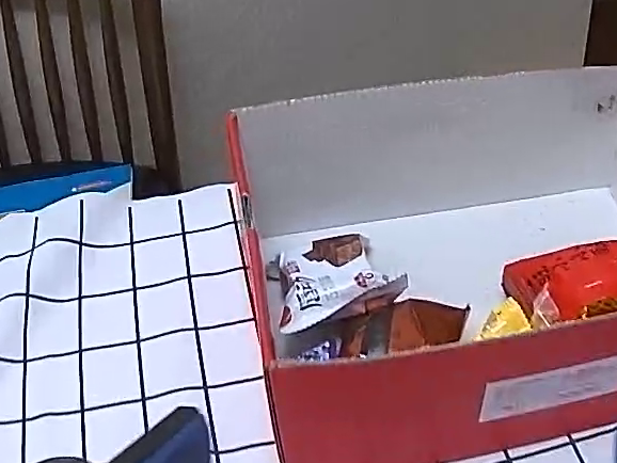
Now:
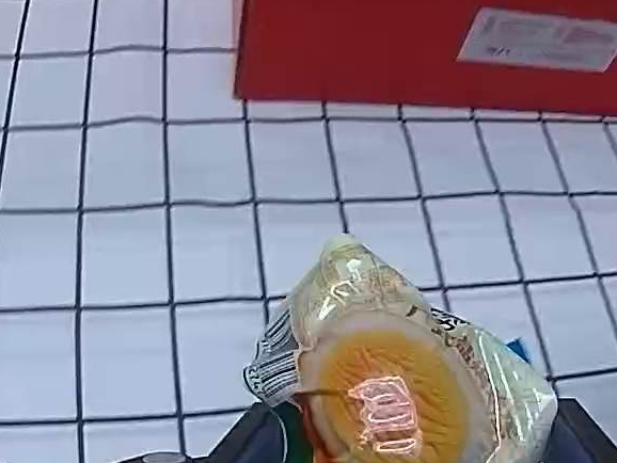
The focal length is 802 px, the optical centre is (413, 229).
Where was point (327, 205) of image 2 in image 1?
out of view
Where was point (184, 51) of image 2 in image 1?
[234, 450]
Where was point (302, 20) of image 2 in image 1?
[330, 430]
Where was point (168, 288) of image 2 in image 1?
out of view
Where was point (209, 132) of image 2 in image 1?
out of view
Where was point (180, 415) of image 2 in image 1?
out of view
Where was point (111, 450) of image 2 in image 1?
out of view
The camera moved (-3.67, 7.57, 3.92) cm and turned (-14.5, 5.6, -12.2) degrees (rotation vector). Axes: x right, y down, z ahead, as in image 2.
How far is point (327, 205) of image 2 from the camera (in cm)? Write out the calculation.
In image 1: out of view, so can't triangulate
Depth ≈ 35.2 cm
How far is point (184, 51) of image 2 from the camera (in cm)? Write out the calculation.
In image 1: (234, 450)
Lens distortion: too large to triangulate
Depth ≈ 38.1 cm
